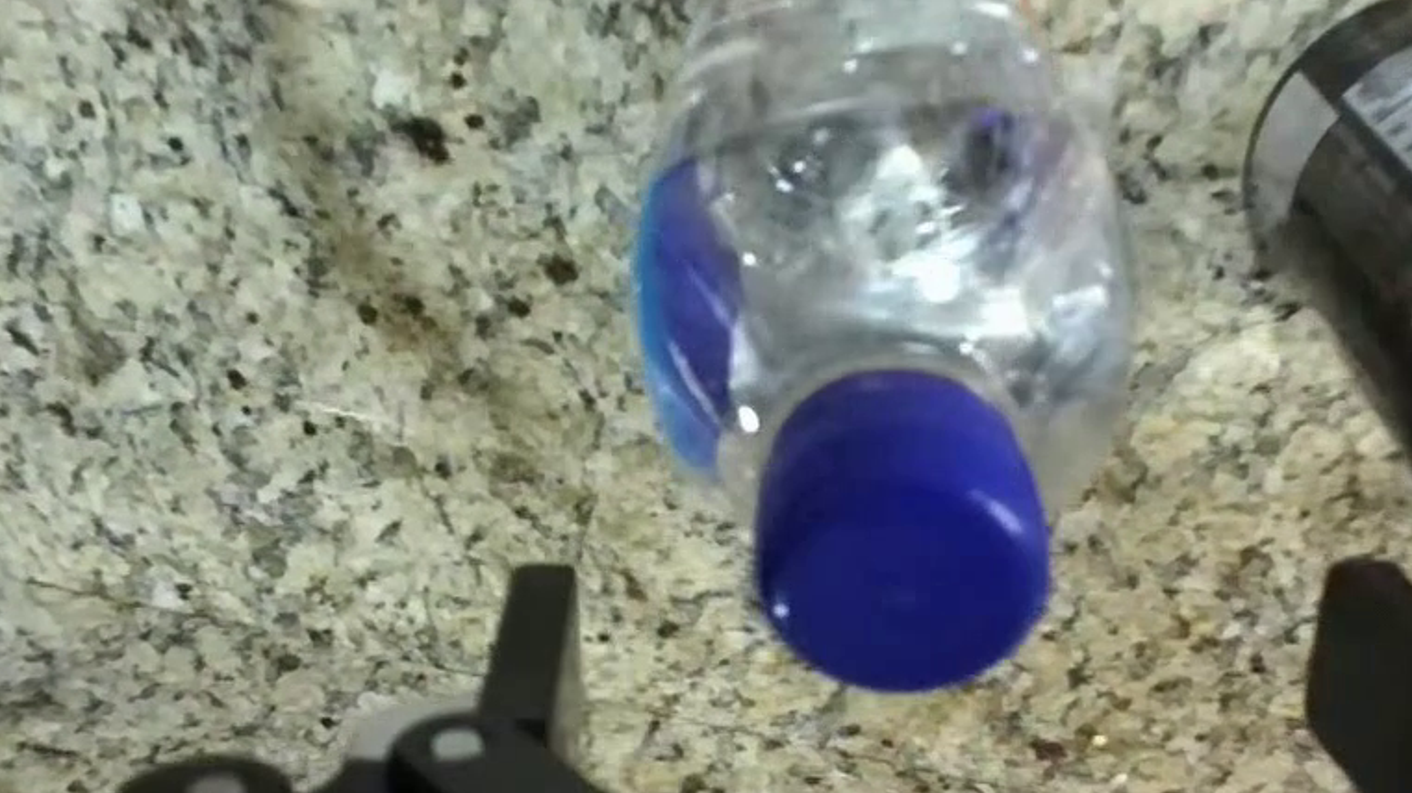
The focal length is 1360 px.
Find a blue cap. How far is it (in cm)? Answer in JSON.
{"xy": [903, 521], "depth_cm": 13.2}
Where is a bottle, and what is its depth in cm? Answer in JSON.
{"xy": [879, 238], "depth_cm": 15.5}
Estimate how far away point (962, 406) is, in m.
0.141
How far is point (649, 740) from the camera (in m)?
0.383
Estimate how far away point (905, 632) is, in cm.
13.8
